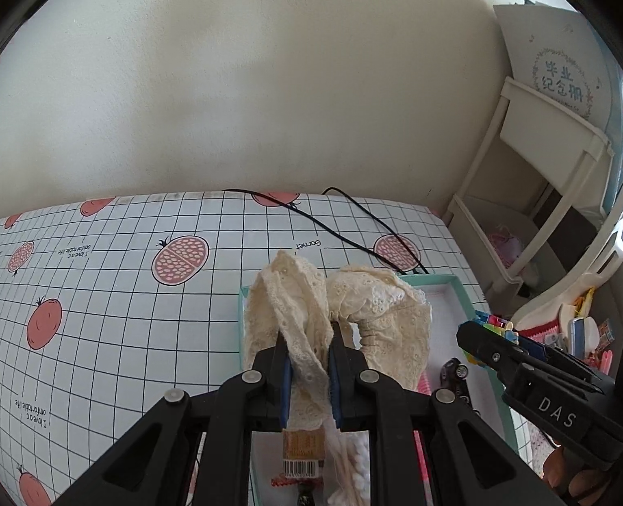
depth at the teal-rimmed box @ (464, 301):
233 mm
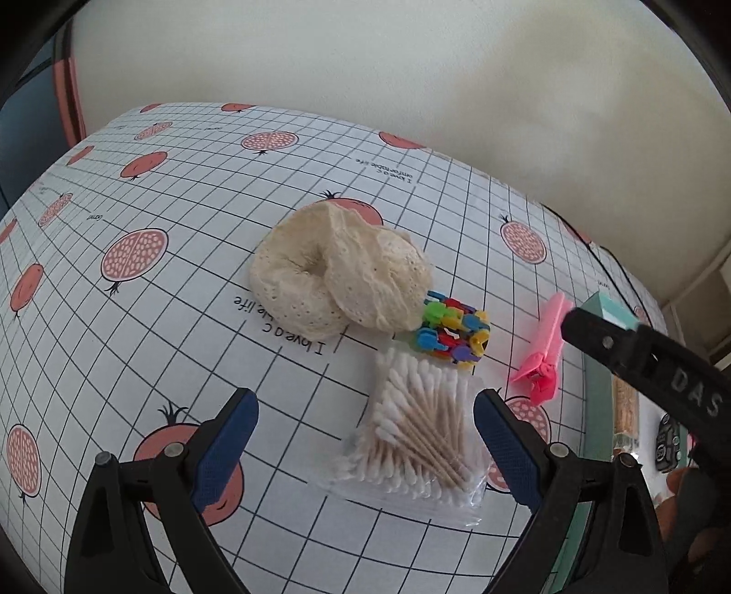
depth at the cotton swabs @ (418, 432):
122 mm
